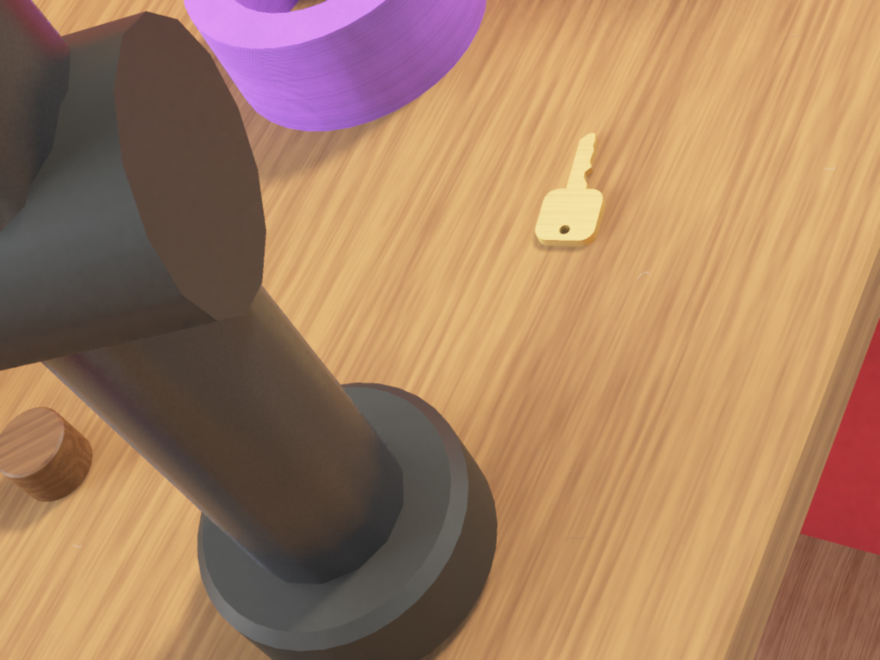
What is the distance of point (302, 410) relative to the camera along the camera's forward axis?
381mm

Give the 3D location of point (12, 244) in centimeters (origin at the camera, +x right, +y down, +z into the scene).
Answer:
(-8.5, -1.7, 29.6)

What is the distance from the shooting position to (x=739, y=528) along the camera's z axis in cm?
43.2

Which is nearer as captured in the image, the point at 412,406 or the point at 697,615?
the point at 697,615

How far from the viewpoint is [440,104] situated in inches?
22.40

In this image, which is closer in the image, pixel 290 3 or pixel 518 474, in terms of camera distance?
pixel 518 474

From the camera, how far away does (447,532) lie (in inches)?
16.77

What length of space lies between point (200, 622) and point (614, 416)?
14.9cm

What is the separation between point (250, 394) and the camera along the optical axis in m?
0.362

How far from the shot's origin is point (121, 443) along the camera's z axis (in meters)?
0.533

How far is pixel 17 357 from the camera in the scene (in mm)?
321

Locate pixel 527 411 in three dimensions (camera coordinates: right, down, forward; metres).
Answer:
(0.028, 0.026, 0.480)

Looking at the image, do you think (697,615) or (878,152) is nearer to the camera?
(697,615)

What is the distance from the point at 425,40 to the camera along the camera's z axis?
561mm

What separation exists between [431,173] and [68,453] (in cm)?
16.5

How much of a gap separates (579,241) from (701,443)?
0.090 m

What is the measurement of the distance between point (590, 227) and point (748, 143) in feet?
0.200
